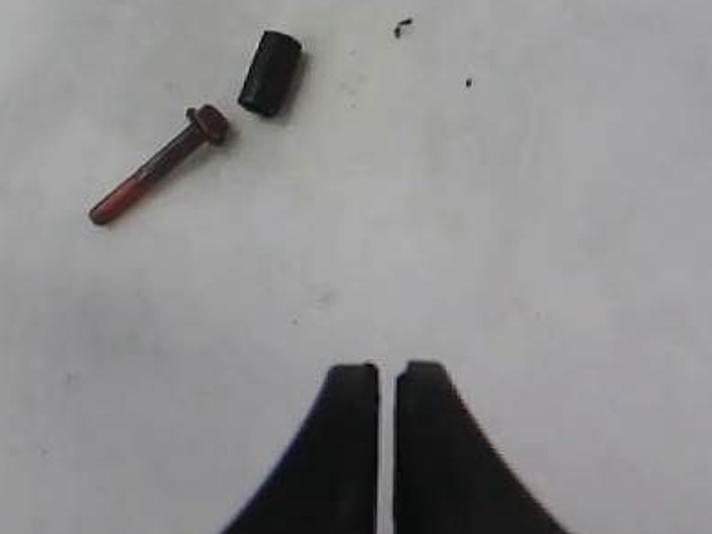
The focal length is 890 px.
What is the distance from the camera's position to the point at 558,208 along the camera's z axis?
311mm

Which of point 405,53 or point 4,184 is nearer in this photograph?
point 405,53

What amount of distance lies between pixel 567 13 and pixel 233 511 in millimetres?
220

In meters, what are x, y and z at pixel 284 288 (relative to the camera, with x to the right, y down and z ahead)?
(-0.027, 0.008, 0.346)

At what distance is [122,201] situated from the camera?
1.251 ft

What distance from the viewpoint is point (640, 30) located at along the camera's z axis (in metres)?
0.314

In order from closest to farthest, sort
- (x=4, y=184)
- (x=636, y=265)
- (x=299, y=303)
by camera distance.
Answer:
(x=636, y=265) → (x=299, y=303) → (x=4, y=184)

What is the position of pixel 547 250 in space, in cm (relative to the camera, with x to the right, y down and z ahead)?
(6.7, -0.6, 30.9)

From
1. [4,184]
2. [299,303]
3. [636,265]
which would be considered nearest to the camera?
[636,265]

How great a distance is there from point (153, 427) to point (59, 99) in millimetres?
167

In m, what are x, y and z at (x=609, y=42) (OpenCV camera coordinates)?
(0.093, -0.082, 0.317)

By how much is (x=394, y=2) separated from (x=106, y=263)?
0.164 meters

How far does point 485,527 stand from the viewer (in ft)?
0.256

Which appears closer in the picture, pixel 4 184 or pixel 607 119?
pixel 607 119

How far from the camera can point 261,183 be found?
363 millimetres

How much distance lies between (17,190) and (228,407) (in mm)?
157

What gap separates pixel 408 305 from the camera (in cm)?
32.4

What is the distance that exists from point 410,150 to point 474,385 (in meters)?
0.092

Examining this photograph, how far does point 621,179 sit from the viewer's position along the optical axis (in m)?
0.304

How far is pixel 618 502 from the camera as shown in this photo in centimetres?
28.1

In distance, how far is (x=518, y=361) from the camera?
30.4cm

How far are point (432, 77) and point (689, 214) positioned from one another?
11.1 centimetres

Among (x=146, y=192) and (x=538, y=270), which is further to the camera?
(x=146, y=192)
